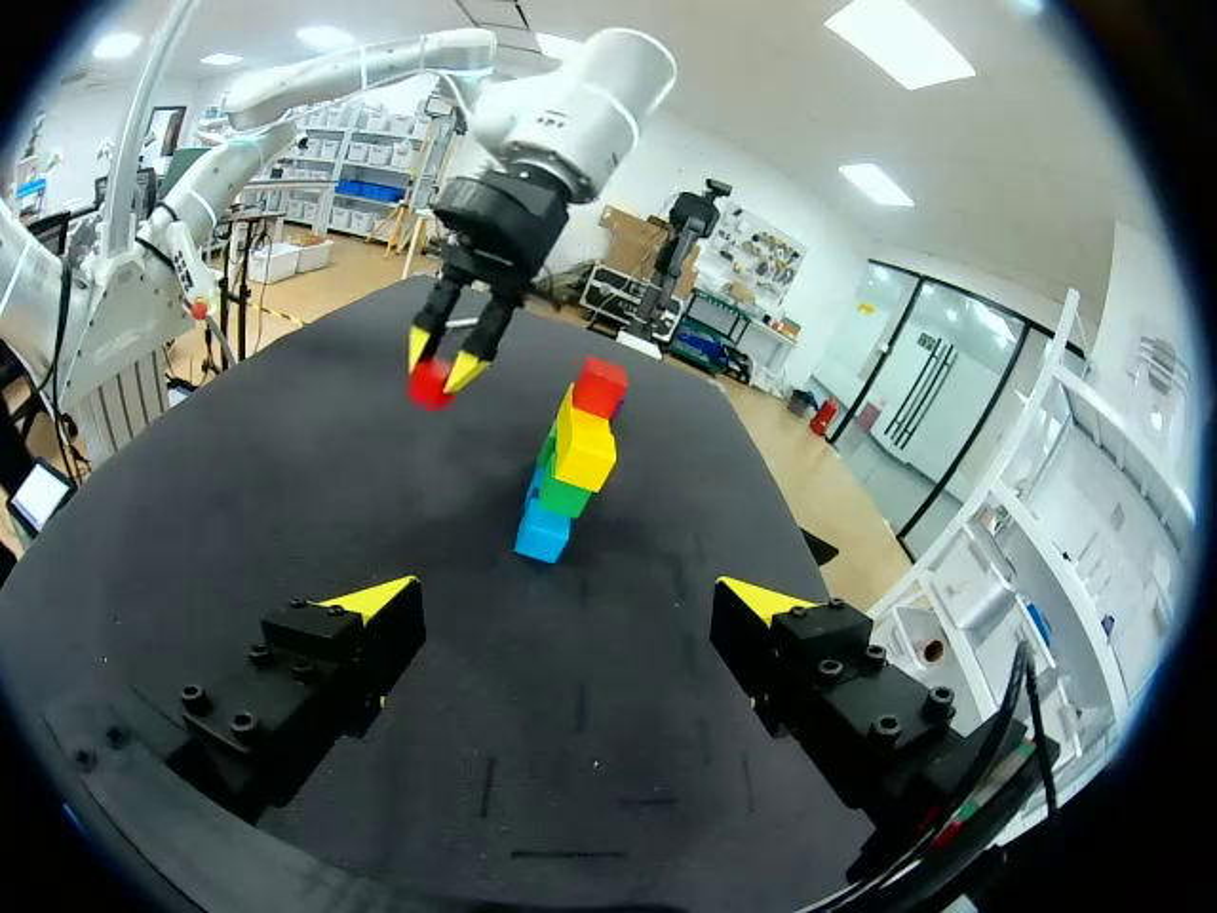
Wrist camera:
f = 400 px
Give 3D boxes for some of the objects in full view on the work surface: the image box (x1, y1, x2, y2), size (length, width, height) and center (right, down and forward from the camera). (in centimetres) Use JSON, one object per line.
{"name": "blue block", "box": [515, 498, 570, 563], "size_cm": [3.4, 2.0, 3.1], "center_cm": [-4.6, 5.7, 27.2]}

